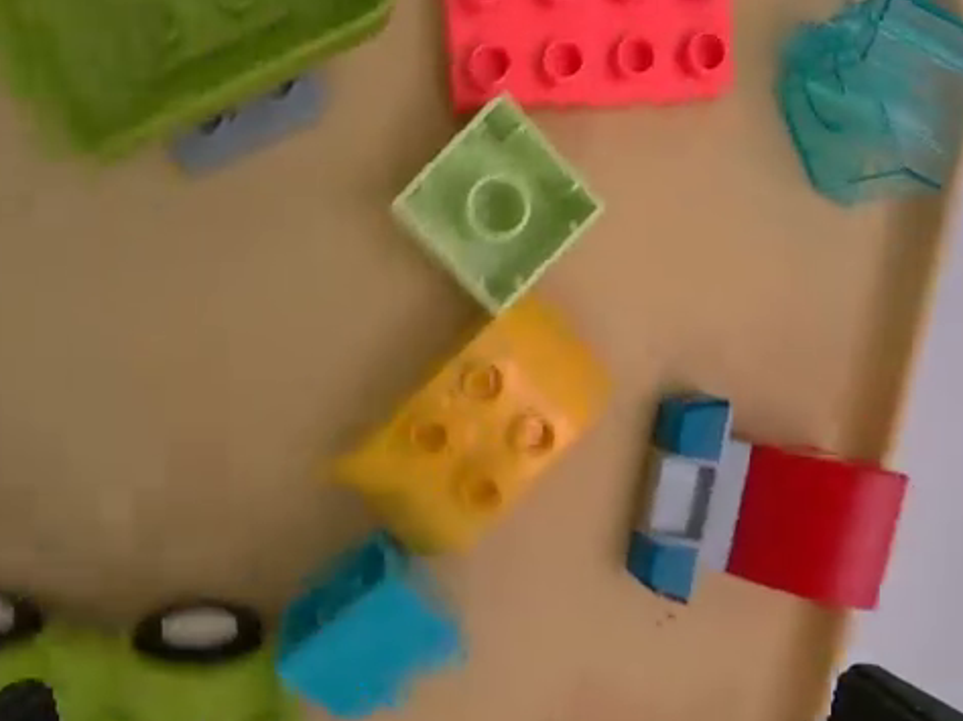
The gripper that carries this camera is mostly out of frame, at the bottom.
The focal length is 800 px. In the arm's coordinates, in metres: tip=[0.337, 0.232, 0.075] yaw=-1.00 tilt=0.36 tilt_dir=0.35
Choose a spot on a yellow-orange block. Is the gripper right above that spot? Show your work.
Yellow-orange block: pixel (476, 429)
Spot straight below the gripper: (413, 541)
Error right in the image ≈ 0.014 m
Error up in the image ≈ 0.025 m
Image right, in the arm's axes = (cos(yaw), sin(yaw)) = (cos(-1.00), sin(-1.00)) = (0.540, -0.841)
Image up, in the arm's axes = (-sin(yaw), cos(yaw)) = (0.841, 0.540)
Move = error right · image right + error up · image up = 0.014 · (0.540, -0.841) + 0.025 · (0.841, 0.540) = (0.029, 0.002) m
Goal = tip + move = (0.337, 0.232) + (0.029, 0.002) = (0.366, 0.234) m
Distance to move = √(0.029² + 0.002²) = 0.029 m
Lined up (within 0.02 m)? 0.029 ≥ 0.02, so no
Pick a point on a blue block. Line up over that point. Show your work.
Blue block: pixel (364, 632)
Spot straight below the gripper: (413, 541)
Error right in the image ≈ -0.011 m
Error up in the image ≈ -0.017 m
Image right, in the arm's axes = (cos(yaw), sin(yaw)) = (cos(-1.00), sin(-1.00)) = (0.540, -0.841)
Image up, in the arm's axes = (-sin(yaw), cos(yaw)) = (0.841, 0.540)
Move = error right · image right + error up · image up = -0.011 · (0.540, -0.841) + (-0.017) · (0.841, 0.540) = (-0.020, 0.000) m
Goal = tip + move = (0.337, 0.232) + (-0.020, 0.000) = (0.317, 0.232) m
Distance to move = √((-0.020)² + 0.000²) = 0.02000 m
Already lined up (within 0.02 m)? 0.02000 ≥ 0.02, so no
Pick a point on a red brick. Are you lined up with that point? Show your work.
Red brick: pixel (590, 21)
Spot straight below the gripper: (413, 541)
Error right in the image ≈ 0.039 m
Error up in the image ≈ 0.114 m
Image right, in the arm's axes = (cos(yaw), sin(yaw)) = (cos(-1.00), sin(-1.00)) = (0.540, -0.841)
Image up, in the arm's axes = (-sin(yaw), cos(yaw)) = (0.841, 0.540)
Move = error right · image right + error up · image up = 0.039 · (0.540, -0.841) + 0.114 · (0.841, 0.540) = (0.117, 0.029) m
Goal = tip + move = (0.337, 0.232) + (0.117, 0.029) = (0.454, 0.261) m
Distance to move = √(0.117² + 0.029²) = 0.121 m
Lined up (within 0.02 m)? 0.121 ≥ 0.02, so no
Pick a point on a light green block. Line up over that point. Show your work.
Light green block: pixel (500, 204)
Spot straight below the gripper: (413, 541)
Error right in the image ≈ 0.019 m
Error up in the image ≈ 0.074 m
Image right, in the arm's axes = (cos(yaw), sin(yaw)) = (cos(-1.00), sin(-1.00)) = (0.540, -0.841)
Image up, in the arm's axes = (-sin(yaw), cos(yaw)) = (0.841, 0.540)
Move = error right · image right + error up · image up = 0.019 · (0.540, -0.841) + 0.074 · (0.841, 0.540) = (0.072, 0.024) m
Goal = tip + move = (0.337, 0.232) + (0.072, 0.024) = (0.409, 0.256) m
Distance to move = √(0.072² + 0.024²) = 0.076 m
Already lined up (within 0.02 m)? 0.076 ≥ 0.02, so no
